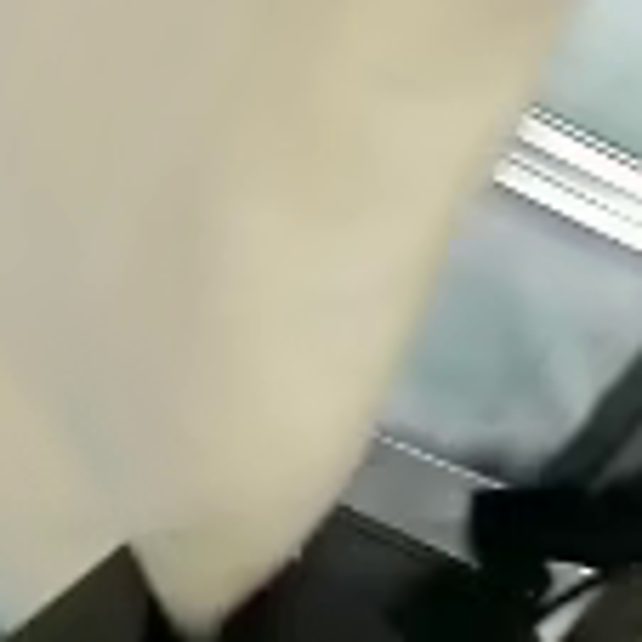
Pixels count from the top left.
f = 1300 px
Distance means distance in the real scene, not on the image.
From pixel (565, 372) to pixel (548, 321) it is 0.02 m.
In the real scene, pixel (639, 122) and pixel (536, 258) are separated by 0.05 m, point to point.
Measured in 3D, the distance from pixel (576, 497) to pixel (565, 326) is 0.07 m.
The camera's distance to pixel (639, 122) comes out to 0.41 m.
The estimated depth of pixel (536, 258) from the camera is 0.43 m.
